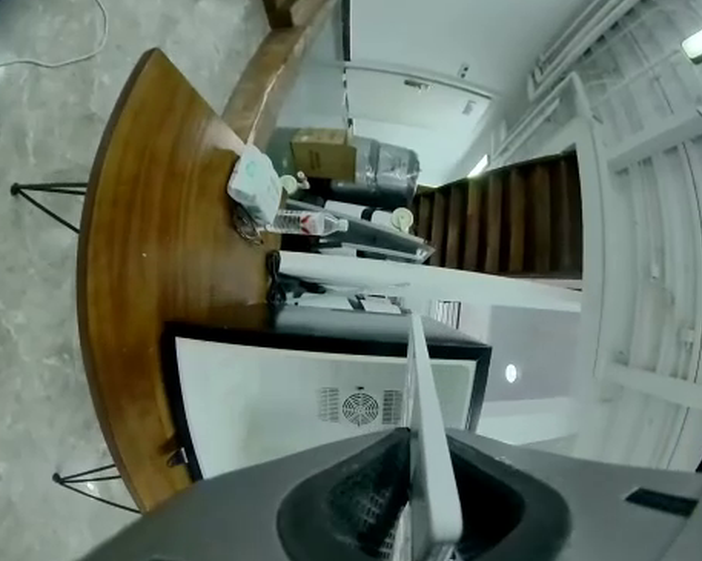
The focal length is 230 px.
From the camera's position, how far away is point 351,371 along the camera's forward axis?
0.477 meters

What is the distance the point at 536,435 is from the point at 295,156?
2725 millimetres

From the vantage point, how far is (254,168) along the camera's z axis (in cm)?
47.5

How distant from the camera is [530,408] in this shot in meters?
1.050

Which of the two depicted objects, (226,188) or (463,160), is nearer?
(226,188)

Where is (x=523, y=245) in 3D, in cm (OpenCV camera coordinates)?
(170.7, -42.7, 195.5)

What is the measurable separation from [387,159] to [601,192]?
1907 mm

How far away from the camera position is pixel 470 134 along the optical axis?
3.367 meters

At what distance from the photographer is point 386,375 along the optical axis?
473 mm

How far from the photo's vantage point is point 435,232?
2.965 metres

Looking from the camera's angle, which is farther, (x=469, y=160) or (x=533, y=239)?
(x=469, y=160)

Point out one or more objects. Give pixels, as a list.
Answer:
- thin white blade (430,437)

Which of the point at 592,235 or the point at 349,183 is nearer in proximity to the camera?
the point at 592,235

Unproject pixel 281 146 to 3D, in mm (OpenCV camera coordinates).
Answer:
(-533, -979, 1670)

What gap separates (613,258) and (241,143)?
2136 mm

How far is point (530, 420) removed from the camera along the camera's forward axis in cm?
98.1

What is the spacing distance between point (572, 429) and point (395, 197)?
2.588m

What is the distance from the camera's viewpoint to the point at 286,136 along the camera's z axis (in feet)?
5.592
